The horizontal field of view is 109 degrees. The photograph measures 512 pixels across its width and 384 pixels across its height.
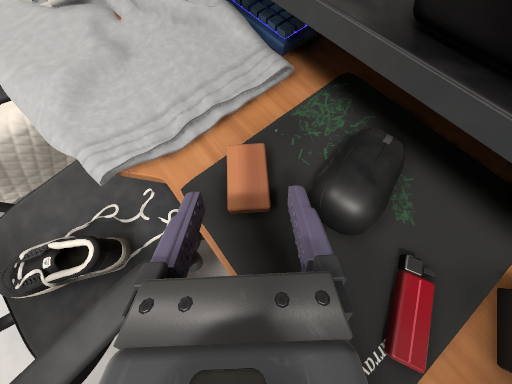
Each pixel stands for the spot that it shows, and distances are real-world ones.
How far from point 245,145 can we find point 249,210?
6.7cm

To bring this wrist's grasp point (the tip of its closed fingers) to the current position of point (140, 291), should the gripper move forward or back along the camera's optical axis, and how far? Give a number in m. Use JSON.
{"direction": "back", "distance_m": 0.066}

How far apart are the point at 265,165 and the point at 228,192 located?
0.147 feet

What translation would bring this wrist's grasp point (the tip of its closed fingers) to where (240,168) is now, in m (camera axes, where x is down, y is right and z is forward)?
(-0.027, -0.008, 0.050)

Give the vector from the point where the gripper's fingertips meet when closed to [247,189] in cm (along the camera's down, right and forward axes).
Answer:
(-0.6, -0.1, 4.4)

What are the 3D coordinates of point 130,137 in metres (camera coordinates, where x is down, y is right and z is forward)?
(-0.062, -0.144, 0.212)

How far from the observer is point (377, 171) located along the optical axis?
0.15 meters

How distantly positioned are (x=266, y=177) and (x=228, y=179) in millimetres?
37

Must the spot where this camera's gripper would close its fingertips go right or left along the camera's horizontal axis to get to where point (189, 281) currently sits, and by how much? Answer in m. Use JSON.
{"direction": "left", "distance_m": 0.016}

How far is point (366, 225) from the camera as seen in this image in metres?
0.15

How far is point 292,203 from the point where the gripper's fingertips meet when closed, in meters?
0.04

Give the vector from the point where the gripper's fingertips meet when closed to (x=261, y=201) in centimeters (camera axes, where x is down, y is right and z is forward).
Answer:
(0.5, 1.3, 4.0)

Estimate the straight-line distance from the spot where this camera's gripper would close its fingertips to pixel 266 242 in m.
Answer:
0.06

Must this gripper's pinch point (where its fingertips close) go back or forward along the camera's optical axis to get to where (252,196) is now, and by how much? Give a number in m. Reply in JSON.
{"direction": "forward", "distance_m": 0.041}

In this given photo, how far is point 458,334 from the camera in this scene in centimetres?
14.7

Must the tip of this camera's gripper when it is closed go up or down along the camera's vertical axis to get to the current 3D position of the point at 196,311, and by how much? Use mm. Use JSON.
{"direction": "down", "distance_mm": 34}

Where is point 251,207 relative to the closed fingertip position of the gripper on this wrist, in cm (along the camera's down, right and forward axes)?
(1.0, 0.3, 3.8)

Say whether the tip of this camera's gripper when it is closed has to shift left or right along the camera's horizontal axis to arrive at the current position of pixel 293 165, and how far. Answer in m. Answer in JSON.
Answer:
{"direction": "right", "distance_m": 0.048}

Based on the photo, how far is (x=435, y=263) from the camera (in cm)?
16.2

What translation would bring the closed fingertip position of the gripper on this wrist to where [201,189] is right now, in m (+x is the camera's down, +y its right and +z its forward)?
(-0.007, -0.049, 0.062)
